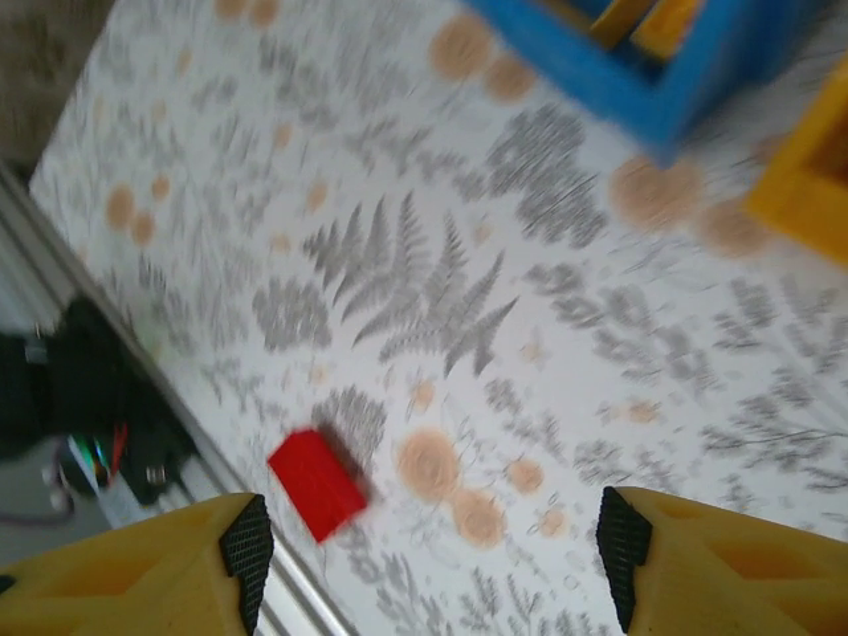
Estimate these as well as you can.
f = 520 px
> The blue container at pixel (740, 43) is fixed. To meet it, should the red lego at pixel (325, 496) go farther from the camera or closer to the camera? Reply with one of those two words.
closer
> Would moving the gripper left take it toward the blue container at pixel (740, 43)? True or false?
false
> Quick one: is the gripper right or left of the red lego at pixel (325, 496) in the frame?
right
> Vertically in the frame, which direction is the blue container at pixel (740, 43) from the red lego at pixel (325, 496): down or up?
up
